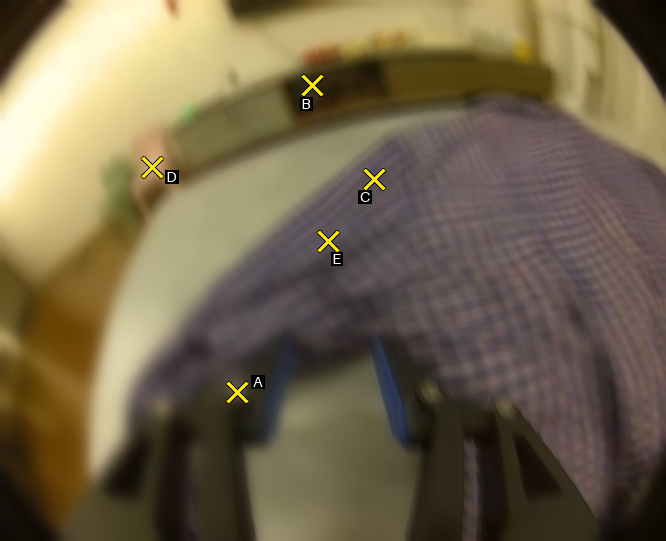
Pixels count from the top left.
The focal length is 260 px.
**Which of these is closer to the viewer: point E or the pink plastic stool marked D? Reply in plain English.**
Point E is the nearer one.

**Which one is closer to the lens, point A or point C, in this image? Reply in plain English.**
Looks like point A.

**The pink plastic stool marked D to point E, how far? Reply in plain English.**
About 168.4cm.

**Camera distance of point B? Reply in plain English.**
Roughly 109.3cm from the viewpoint.

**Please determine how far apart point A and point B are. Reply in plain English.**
Straight line: 145.9cm.

